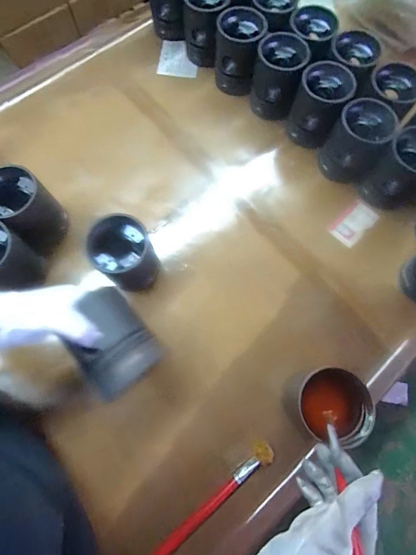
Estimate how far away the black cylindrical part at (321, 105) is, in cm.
55.8
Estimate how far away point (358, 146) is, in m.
0.491
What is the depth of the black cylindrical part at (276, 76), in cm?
57.4
